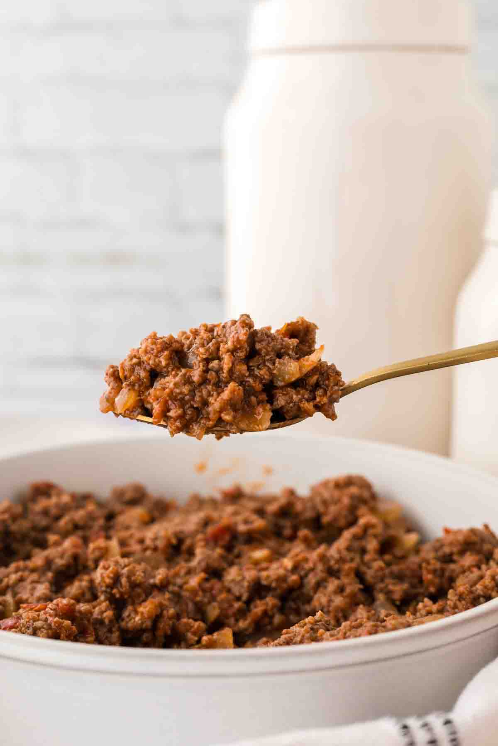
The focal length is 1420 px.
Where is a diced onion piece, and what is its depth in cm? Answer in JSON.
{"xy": [295, 368], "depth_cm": 44.0}
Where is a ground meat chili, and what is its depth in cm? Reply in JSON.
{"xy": [225, 379], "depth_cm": 43.8}
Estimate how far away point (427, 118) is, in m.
0.575
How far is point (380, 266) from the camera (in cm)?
58.5
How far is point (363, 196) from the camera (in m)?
0.578
